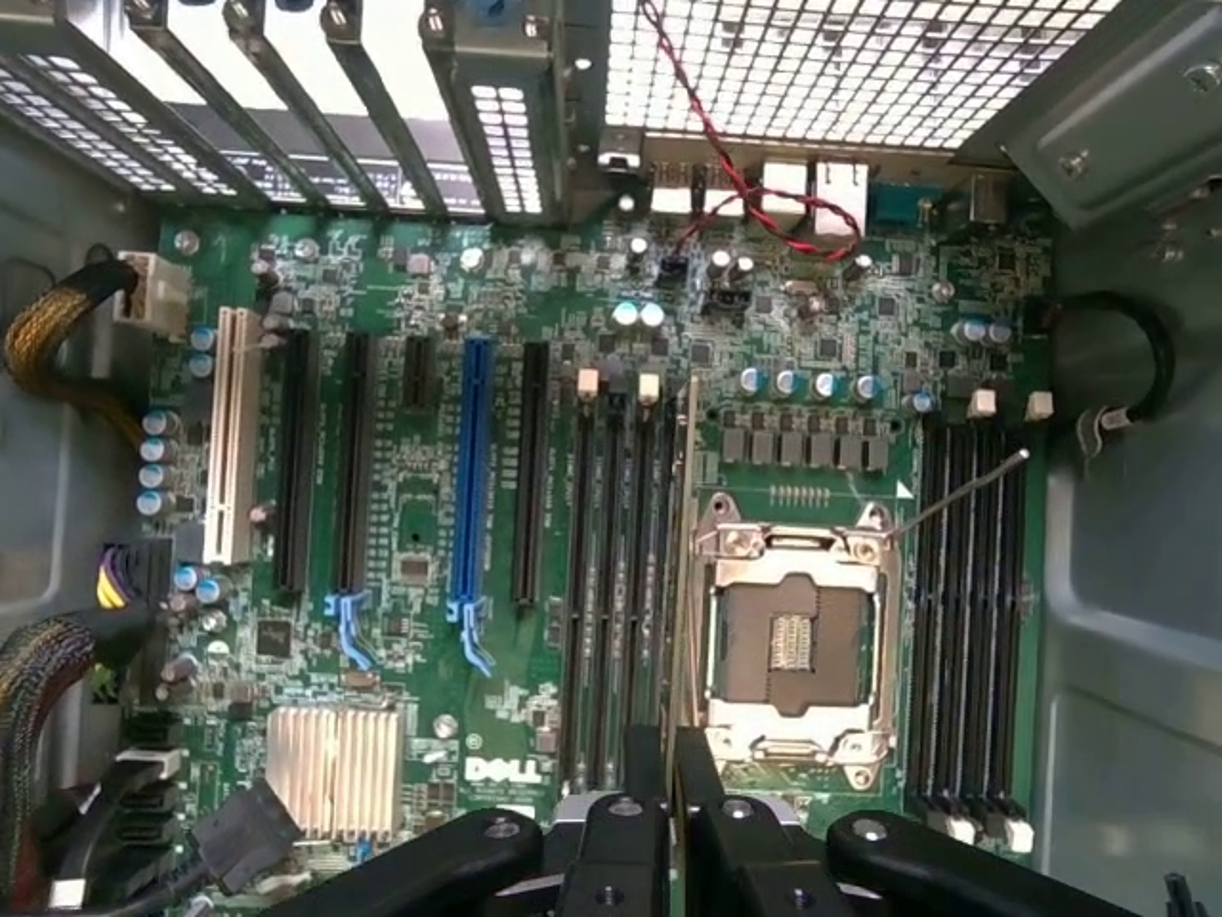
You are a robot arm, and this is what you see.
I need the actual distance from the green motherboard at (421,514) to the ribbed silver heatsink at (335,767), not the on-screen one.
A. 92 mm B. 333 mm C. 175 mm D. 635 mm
A

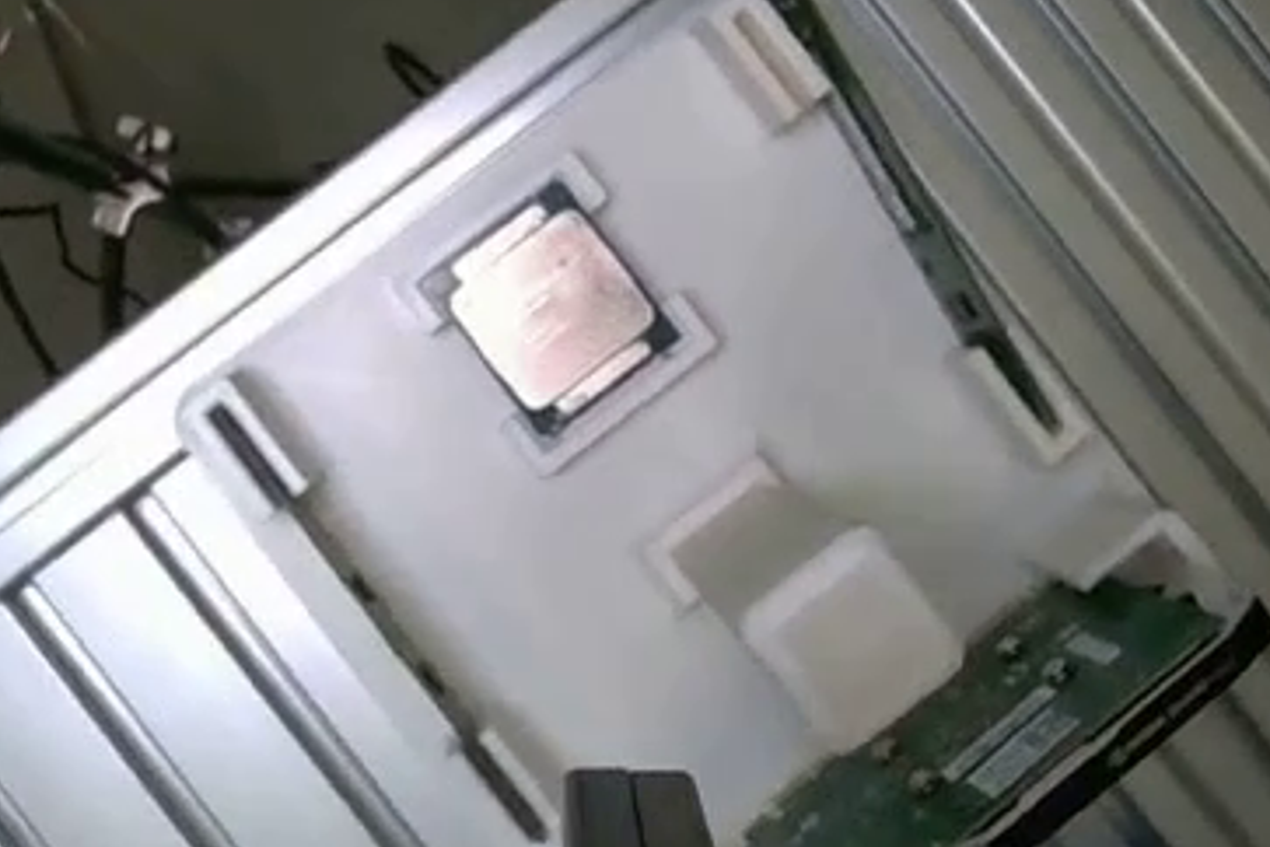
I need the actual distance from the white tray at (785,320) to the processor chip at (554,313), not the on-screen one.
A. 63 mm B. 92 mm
A

